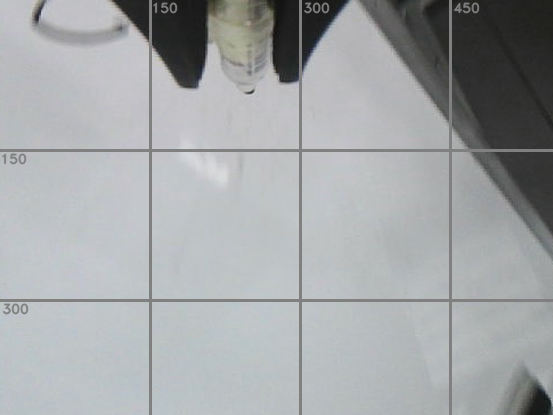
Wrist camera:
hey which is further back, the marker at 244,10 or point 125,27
Point 125,27.
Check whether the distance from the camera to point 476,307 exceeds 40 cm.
Yes.
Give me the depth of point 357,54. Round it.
42 cm.
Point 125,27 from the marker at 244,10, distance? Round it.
23 cm.
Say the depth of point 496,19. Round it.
122 cm.
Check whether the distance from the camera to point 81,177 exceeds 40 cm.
No.
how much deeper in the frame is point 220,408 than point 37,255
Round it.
10 cm.
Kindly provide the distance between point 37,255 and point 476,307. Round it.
49 cm.
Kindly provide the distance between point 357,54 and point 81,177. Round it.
23 cm.
